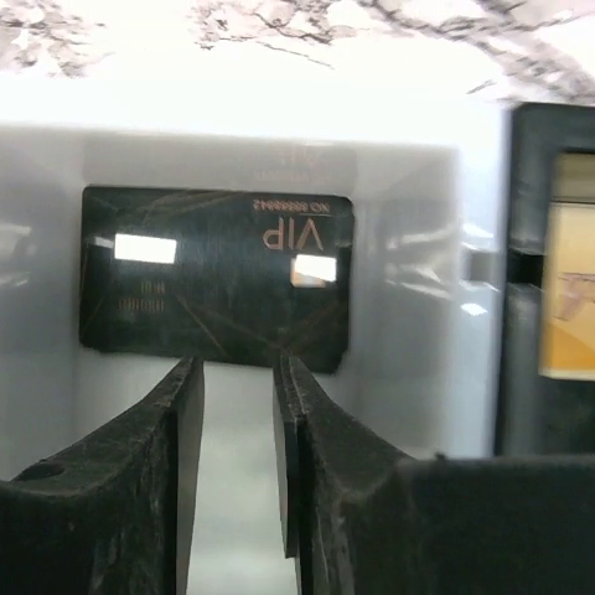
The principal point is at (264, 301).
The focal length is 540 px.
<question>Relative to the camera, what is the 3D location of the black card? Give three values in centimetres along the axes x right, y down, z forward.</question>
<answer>(-1.6, -0.8, 18.2)</answer>
